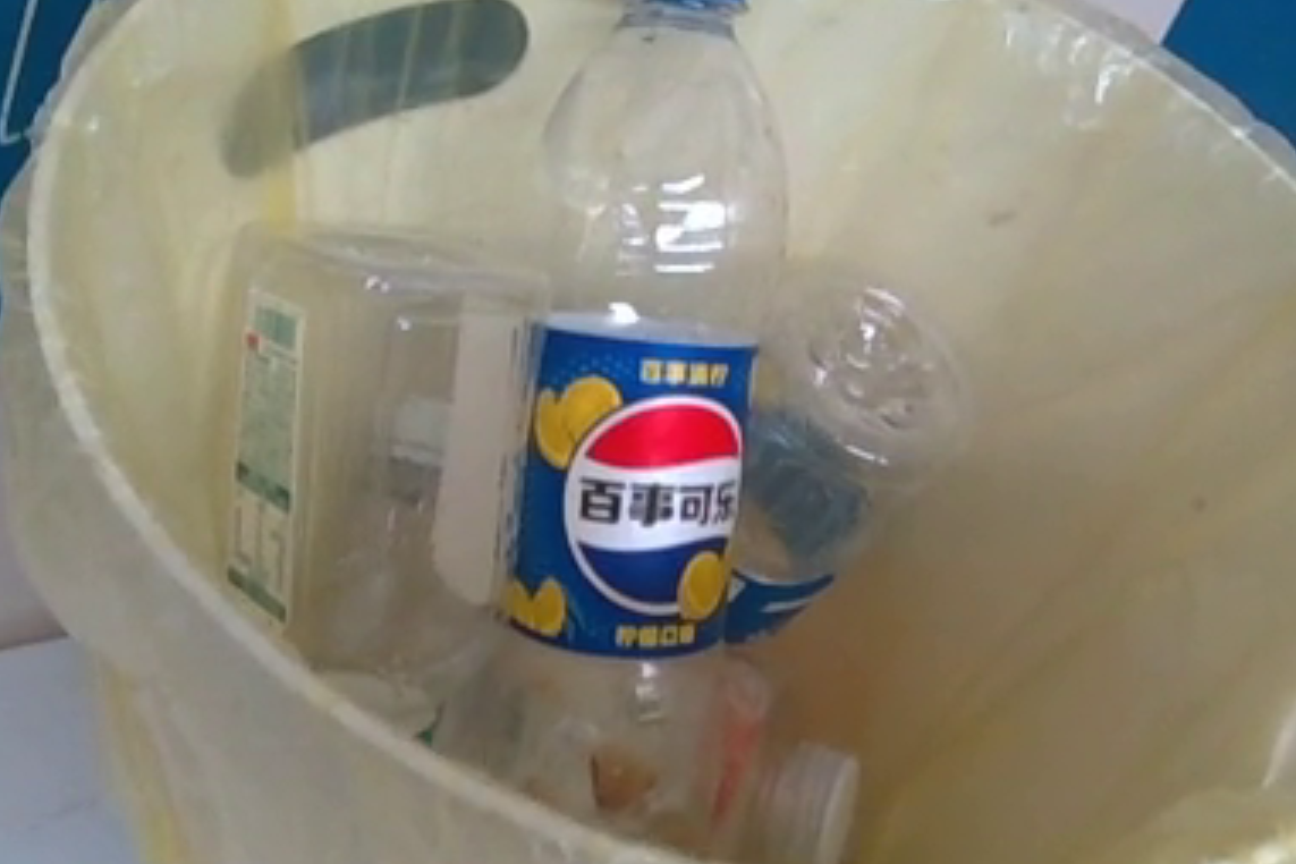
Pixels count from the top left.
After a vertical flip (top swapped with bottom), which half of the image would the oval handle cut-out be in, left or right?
Left.

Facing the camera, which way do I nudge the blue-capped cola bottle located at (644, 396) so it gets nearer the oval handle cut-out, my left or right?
Right.

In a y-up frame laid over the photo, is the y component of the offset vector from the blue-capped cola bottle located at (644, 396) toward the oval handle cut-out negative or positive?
Positive.

